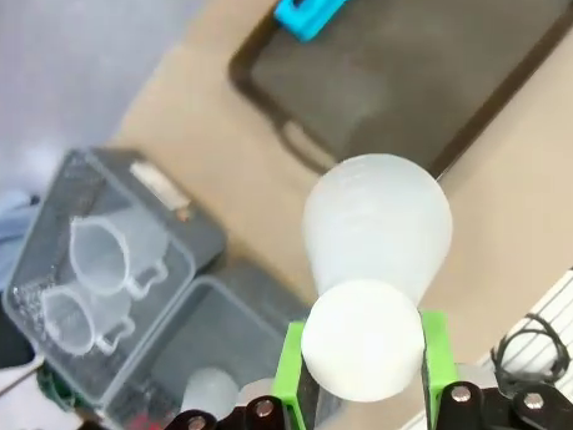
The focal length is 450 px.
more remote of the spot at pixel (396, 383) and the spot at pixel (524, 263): The spot at pixel (524, 263).
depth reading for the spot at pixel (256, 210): 598 mm.
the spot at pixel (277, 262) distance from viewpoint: 605 mm.
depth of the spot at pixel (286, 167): 576 mm.
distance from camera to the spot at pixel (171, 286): 643 mm.
